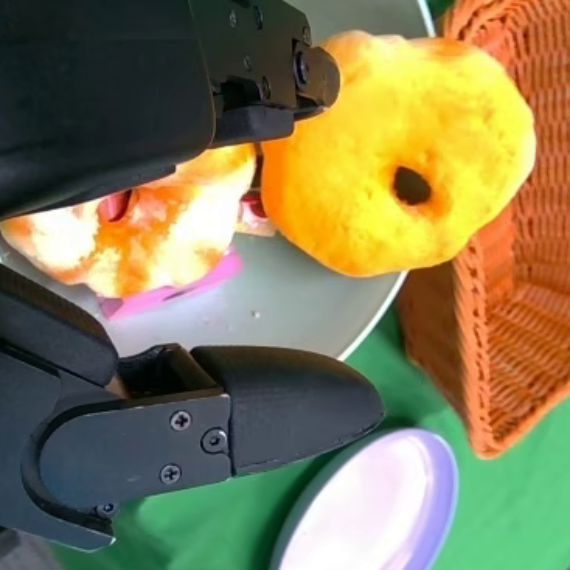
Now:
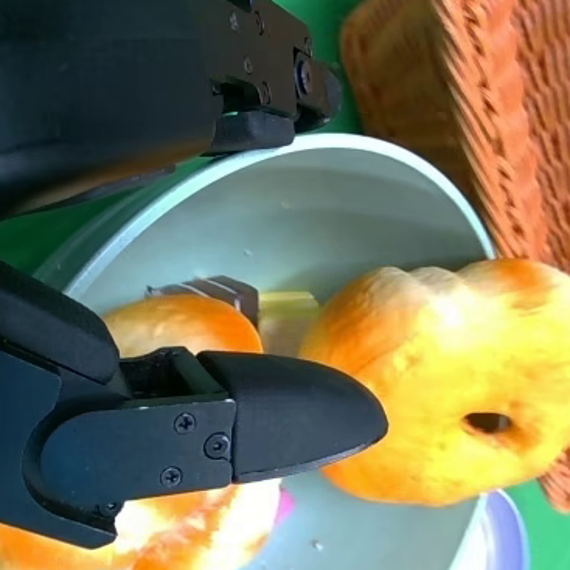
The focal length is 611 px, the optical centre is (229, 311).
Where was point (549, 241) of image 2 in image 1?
[513, 247]
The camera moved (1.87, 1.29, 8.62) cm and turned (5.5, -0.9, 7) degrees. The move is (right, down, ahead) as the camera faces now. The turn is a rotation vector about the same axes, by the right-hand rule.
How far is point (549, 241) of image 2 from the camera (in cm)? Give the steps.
Match in image 1: (513, 247)
Lens distortion: small
Corrected for the turn = (513, 247) rotated by (-5.5, 0.9, -7) degrees = (516, 271)
Parallax in x = 516 - 549 = -33 px
Pixels from centre = 516 - 229 = 287 px
Depth = (focal length × move right - pixels from centre × move ahead) / parallax = (611 × 1.87 - 287 × 8.62) / (-33) = (1142.57 - 2473.94) / (-33) = -1331.37 / (-33) = 40.3 cm
